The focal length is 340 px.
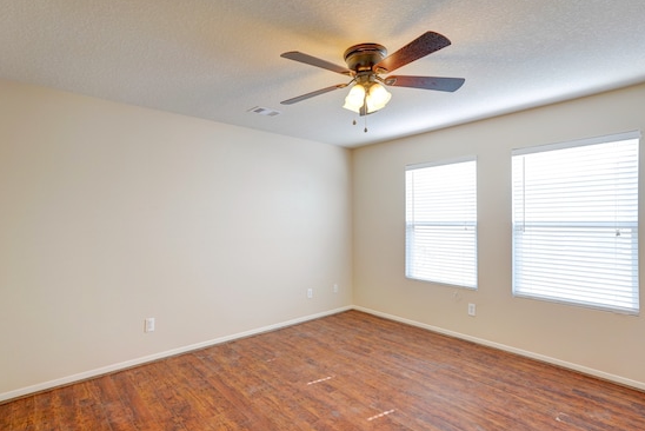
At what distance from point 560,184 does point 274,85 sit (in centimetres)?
279

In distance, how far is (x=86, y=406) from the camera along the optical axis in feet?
8.16

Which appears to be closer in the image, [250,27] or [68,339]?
[250,27]

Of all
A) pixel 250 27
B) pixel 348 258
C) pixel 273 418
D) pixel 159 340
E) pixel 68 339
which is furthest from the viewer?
pixel 348 258

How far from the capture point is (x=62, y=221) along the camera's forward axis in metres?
2.84

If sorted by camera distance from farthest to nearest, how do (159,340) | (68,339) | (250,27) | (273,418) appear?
(159,340) → (68,339) → (273,418) → (250,27)

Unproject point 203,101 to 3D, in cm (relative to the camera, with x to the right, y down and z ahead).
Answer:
(-113, -107, 318)

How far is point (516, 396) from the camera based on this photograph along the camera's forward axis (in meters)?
2.74

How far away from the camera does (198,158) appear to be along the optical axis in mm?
3688

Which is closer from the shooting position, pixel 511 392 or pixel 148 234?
pixel 511 392

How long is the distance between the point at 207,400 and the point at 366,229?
3.19 meters

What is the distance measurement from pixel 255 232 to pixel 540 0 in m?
3.34

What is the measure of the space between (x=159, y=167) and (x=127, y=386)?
201 cm

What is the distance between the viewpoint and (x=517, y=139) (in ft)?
11.8

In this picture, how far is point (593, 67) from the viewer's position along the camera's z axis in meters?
2.57

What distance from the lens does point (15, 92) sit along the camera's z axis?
2626 millimetres

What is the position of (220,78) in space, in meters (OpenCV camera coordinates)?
(-0.80, -1.07, 2.65)

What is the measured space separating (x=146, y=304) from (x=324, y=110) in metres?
2.60

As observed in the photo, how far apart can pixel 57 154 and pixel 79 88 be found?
59cm

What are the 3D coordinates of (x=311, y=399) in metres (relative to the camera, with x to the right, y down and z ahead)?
(-0.09, 1.43, 2.66)

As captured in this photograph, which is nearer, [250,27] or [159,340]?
[250,27]

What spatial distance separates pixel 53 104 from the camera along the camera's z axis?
280 cm

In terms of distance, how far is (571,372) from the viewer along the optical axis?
10.4 ft
